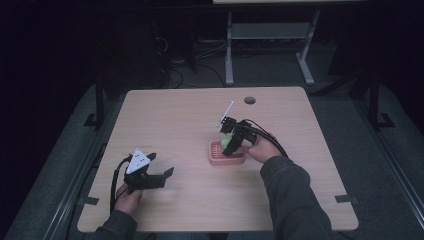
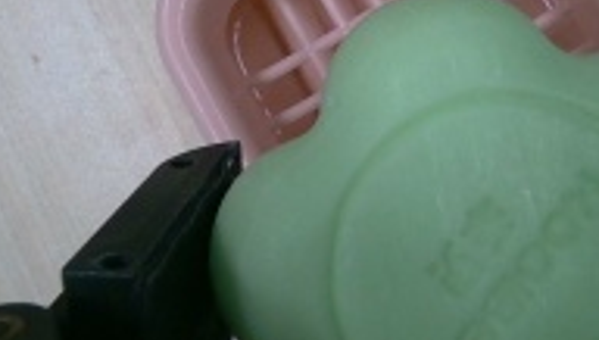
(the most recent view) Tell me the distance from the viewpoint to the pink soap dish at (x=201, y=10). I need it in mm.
131
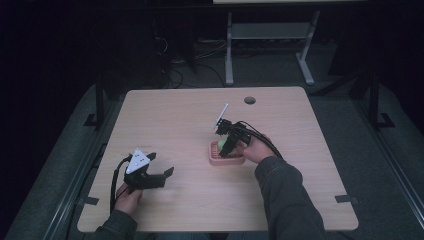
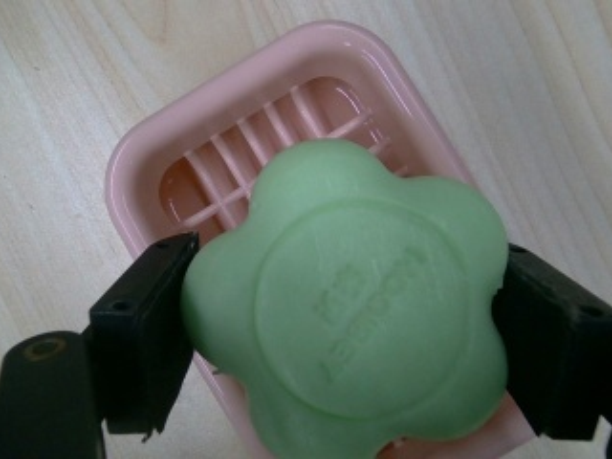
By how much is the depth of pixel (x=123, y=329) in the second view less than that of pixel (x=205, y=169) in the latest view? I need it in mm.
50
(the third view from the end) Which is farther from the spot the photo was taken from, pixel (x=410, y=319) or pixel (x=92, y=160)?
pixel (x=92, y=160)
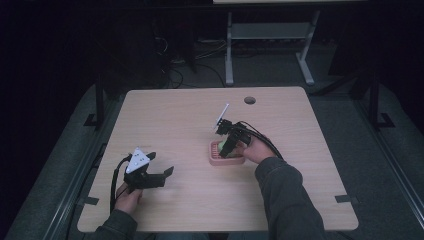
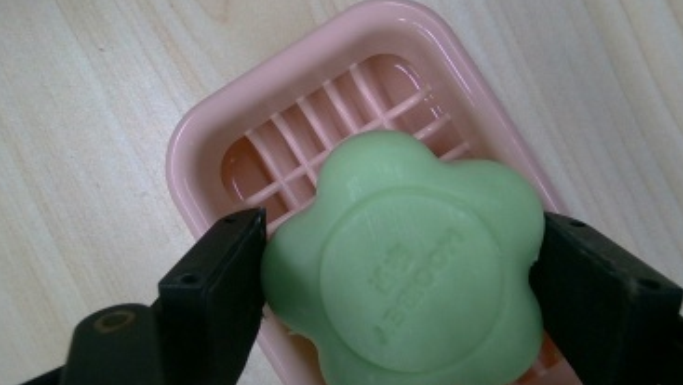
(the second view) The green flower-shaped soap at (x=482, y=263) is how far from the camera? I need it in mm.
67
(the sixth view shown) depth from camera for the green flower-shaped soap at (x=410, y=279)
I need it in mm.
81
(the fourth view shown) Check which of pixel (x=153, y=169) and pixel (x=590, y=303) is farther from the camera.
pixel (x=153, y=169)
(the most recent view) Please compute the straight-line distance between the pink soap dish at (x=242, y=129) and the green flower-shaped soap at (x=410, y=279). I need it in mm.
62
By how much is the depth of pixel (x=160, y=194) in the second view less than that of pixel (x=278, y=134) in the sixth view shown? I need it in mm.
36
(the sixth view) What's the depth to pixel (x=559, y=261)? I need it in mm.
79
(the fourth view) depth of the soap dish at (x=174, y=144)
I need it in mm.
108
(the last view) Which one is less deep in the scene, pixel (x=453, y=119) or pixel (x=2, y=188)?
pixel (x=453, y=119)
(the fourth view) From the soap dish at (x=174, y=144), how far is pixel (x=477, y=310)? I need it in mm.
82
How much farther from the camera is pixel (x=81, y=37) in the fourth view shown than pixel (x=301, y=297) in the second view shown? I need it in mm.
64
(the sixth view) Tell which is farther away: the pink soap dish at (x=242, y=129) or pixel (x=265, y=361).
pixel (x=265, y=361)
